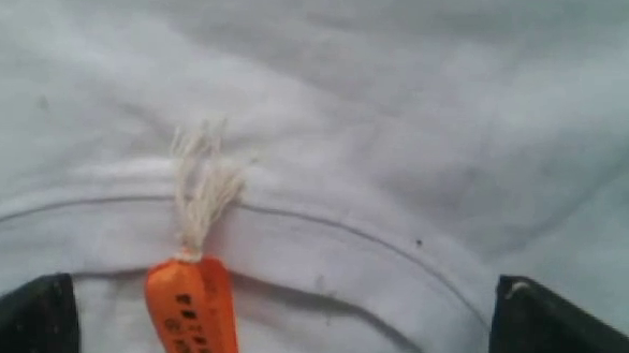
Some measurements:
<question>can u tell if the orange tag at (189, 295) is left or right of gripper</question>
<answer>left</answer>
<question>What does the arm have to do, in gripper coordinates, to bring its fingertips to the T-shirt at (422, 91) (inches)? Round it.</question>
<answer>1 to the right; 2 up; 1 forward</answer>
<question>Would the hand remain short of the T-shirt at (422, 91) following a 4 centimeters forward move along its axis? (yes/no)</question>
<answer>no</answer>
